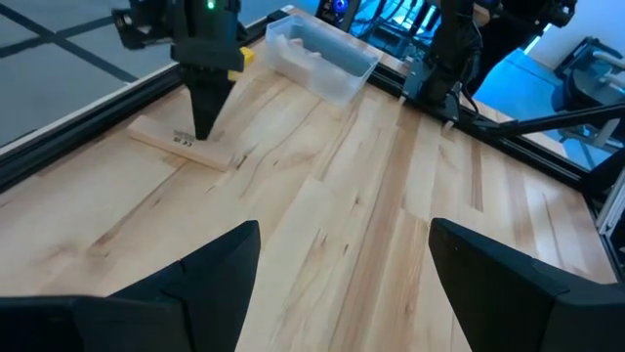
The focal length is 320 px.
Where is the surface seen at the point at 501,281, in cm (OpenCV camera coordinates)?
(4.2, 2.3, 7.1)

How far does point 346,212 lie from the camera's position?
399 millimetres

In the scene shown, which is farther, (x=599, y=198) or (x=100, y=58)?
(x=100, y=58)

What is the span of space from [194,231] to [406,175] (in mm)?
319

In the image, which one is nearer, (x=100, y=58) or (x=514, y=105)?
(x=100, y=58)

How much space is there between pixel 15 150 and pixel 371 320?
0.380 m

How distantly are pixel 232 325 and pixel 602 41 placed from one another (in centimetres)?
516.0

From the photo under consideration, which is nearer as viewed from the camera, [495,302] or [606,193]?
[495,302]

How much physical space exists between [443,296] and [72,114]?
0.466 metres

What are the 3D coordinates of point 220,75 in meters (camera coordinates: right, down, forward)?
(-0.097, -0.106, 0.322)

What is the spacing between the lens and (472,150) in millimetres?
607

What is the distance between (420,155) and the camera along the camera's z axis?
1.761 feet

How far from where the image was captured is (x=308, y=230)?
1.192ft

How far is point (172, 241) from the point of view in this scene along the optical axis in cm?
30.4

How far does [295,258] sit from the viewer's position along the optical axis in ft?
1.097

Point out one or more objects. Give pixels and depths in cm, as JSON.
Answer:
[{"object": "pale wooden bar", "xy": [183, 147], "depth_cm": 37.5}]

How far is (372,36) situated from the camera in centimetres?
261.3

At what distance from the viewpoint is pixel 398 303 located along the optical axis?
33.8cm
